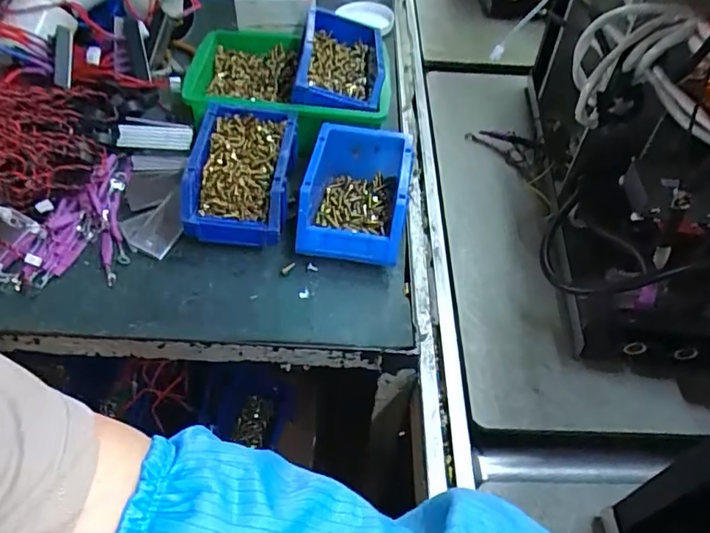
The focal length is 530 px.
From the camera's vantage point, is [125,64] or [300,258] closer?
[300,258]

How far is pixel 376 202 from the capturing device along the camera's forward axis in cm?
60.4

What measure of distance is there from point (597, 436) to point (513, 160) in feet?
1.33

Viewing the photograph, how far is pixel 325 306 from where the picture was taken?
53.6 cm

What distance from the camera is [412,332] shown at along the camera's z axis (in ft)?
1.67

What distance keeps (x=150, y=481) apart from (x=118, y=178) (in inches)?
18.89

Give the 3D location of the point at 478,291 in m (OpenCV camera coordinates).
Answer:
(0.139, 0.028, 0.591)

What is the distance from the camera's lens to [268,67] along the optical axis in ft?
2.42

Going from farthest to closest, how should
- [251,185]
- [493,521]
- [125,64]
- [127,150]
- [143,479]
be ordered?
1. [125,64]
2. [127,150]
3. [251,185]
4. [493,521]
5. [143,479]

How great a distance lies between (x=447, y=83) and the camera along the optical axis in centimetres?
87.3

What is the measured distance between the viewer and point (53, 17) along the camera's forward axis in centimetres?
67.0

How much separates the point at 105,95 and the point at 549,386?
0.62 metres

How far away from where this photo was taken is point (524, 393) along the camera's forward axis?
50.6 centimetres

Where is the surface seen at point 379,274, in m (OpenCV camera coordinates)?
(0.026, 0.009, 0.556)

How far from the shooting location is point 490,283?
1.994 feet

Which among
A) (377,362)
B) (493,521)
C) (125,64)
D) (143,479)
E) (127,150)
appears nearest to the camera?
(143,479)

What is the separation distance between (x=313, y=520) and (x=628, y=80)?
1.567 feet

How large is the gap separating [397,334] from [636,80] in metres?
0.33

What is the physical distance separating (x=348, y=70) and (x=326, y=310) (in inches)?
14.72

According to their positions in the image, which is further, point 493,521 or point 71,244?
point 71,244

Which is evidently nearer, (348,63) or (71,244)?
(71,244)

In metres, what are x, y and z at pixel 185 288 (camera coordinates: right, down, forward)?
(-0.171, 0.022, 0.532)

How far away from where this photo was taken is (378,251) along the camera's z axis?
0.55 m
